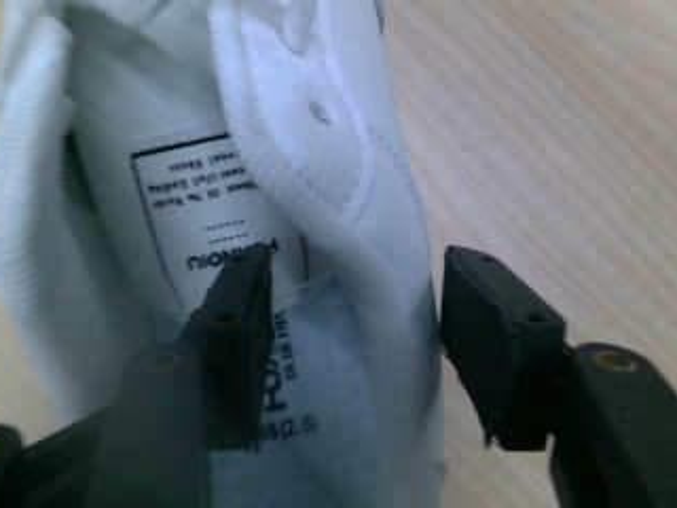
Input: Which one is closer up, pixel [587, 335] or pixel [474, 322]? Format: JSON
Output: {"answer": "pixel [474, 322]"}
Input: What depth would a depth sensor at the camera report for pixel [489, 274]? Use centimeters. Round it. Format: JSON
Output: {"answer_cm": 9}
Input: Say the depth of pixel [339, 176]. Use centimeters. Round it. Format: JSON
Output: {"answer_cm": 8}
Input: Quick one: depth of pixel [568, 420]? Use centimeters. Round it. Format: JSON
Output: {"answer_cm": 7}
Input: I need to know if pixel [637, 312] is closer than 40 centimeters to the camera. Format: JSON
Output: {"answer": true}
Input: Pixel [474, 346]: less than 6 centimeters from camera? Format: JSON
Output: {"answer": false}
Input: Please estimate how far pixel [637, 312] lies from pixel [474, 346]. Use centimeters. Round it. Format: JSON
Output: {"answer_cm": 15}
